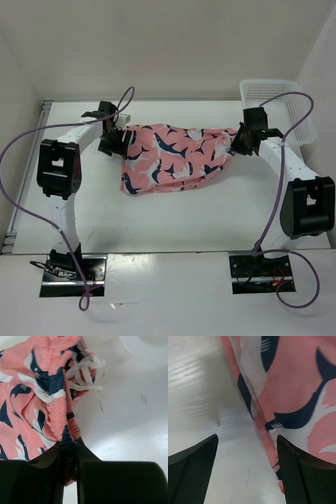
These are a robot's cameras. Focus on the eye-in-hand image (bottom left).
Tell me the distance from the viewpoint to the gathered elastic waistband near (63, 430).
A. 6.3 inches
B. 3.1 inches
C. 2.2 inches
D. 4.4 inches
D

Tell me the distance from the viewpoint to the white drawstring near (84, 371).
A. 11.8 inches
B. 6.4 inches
B

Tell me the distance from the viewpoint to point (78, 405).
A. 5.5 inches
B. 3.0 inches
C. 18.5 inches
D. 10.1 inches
D

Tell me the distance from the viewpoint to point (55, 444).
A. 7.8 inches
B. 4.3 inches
B

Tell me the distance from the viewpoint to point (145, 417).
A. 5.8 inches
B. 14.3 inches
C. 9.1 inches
C

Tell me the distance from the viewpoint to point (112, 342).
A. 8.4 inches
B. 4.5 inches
A

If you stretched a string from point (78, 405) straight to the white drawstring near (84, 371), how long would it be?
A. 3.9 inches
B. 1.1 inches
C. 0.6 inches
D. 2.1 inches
A

